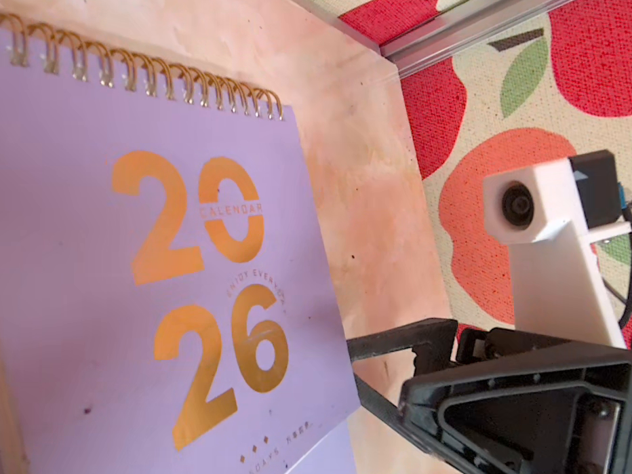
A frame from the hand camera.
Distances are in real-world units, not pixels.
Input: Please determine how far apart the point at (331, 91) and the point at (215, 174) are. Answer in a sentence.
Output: They're about 17.1 centimeters apart.
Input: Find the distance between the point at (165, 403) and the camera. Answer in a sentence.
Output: I'd estimate 11.3 centimeters.
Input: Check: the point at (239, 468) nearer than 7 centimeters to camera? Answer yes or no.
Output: No
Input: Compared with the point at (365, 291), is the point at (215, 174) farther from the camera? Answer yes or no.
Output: No
